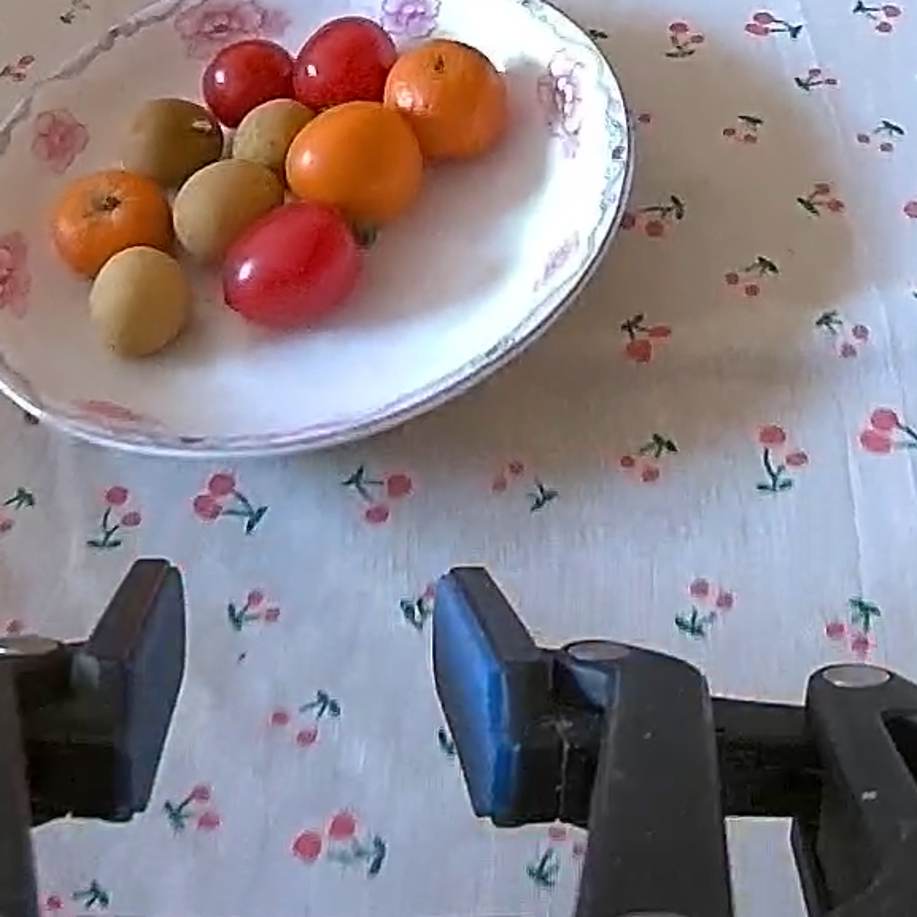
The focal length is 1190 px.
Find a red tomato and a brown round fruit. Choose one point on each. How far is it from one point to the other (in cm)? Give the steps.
Red tomato: at (296, 264), depth ≈ 29.6 cm
Brown round fruit: at (226, 199), depth ≈ 31.4 cm
Offset in the image plane ≈ 2.6 cm
Depth offset = 31.4 - 29.6 = 1.8 cm
Straight-line distance = √(offset in the image plane² + depth offset²) = √(2.6² + 1.8²) = 3.2 cm
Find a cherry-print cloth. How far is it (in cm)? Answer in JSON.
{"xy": [889, 386], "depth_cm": 26.2}
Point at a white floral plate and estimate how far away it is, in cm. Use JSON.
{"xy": [499, 242], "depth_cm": 30.9}
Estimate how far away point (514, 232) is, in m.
0.31
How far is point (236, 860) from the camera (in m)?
0.23
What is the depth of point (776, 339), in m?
0.28
